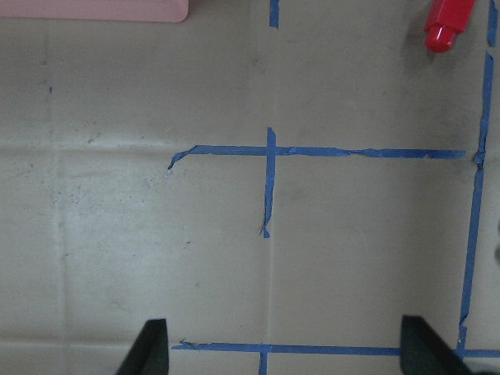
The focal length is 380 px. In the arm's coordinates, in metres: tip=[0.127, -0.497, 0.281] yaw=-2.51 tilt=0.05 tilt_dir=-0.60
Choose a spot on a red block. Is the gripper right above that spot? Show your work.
Red block: pixel (452, 7)
Going straight down, the gripper lands at: (269, 221)
Error right in the picture ≈ 0.188 m
Error up in the picture ≈ 0.220 m
Picture right, in the arm's axes = (cos(yaw), sin(yaw)) = (cos(-2.51), sin(-2.51)) = (-0.807, -0.590)
Picture up, in the arm's axes = (-sin(yaw), cos(yaw)) = (0.590, -0.807)
Move = error right · picture right + error up · picture up = 0.188 · (-0.807, -0.590) + 0.220 · (0.590, -0.807) = (-0.022, -0.288) m
New position = tip + move = (0.127, -0.497) + (-0.022, -0.288) = (0.105, -0.785) m
Distance to move = √((-0.022)² + (-0.288)²) = 0.289 m
Lined up (within 0.02 m)? 0.289 ≥ 0.02, so no
